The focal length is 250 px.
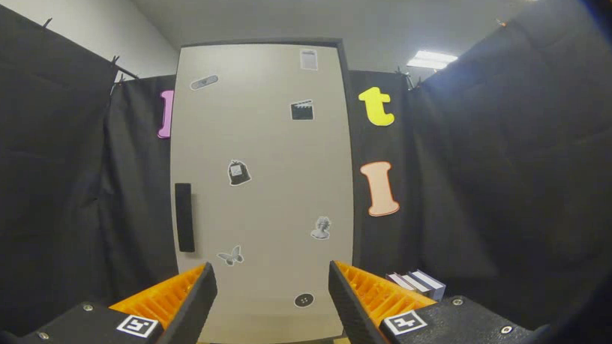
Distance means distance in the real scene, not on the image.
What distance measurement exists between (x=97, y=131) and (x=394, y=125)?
1.616 m

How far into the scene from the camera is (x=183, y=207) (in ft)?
1.168

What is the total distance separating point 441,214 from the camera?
1.102 m

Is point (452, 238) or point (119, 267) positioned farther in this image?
point (452, 238)

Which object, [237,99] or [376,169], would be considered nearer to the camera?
[237,99]

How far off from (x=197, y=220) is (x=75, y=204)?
32.20 inches

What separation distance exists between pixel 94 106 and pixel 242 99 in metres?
1.049

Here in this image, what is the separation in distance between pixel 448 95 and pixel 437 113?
13.9 cm

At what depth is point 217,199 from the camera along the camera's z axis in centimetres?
38.0

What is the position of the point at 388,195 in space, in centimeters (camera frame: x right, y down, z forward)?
(43.7, 14.7, 125.0)

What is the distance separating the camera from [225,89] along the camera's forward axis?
1.331 ft

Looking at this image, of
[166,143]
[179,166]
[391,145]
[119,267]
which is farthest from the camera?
[391,145]

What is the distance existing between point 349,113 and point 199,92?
0.928ft

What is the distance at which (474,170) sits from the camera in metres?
0.963

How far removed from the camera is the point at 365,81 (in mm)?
1446

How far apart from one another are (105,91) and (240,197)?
48.30 inches

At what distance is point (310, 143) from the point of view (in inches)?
16.56

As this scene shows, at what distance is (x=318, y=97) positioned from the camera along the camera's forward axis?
43.4cm

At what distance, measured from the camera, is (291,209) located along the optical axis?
0.402 meters

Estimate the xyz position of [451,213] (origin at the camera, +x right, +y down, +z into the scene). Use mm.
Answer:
(728, 243, 1059)

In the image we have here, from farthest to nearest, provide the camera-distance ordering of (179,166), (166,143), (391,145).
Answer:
(391,145) > (166,143) > (179,166)

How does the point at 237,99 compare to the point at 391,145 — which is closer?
the point at 237,99

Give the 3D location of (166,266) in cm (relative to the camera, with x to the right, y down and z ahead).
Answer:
(-56.0, 46.0, 82.6)
